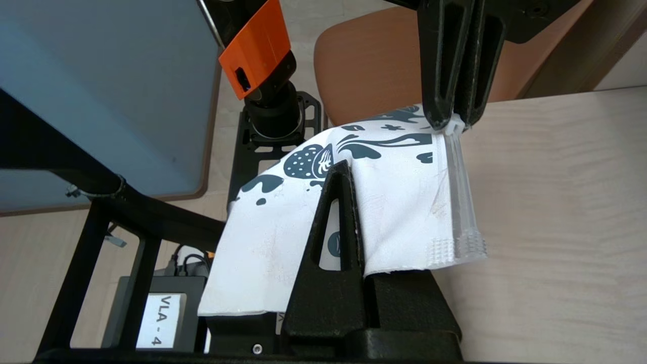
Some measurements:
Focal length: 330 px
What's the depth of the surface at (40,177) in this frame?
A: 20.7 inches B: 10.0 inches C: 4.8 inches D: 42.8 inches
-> D
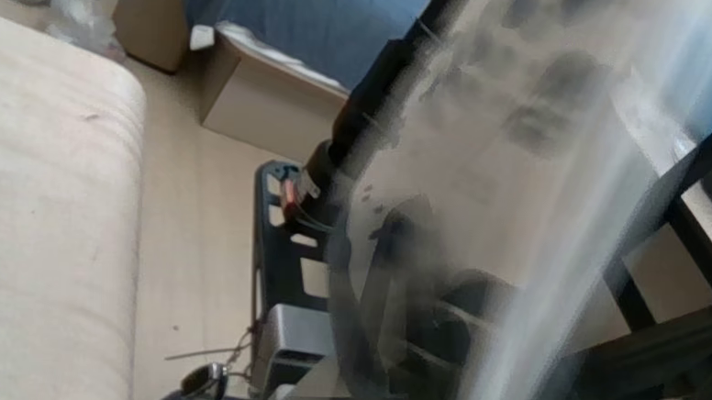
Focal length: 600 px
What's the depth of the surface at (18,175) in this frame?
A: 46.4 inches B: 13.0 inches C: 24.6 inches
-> B
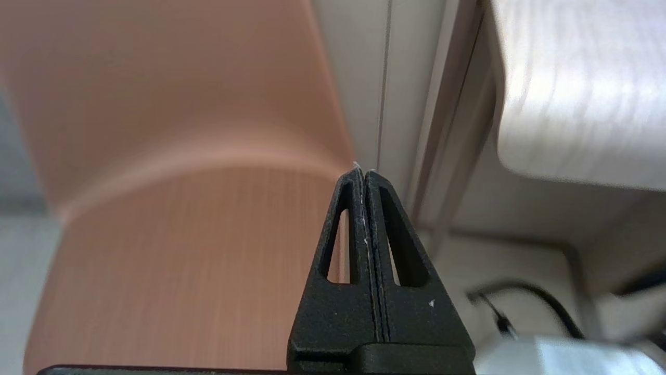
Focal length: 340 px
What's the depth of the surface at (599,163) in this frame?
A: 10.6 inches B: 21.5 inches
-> A
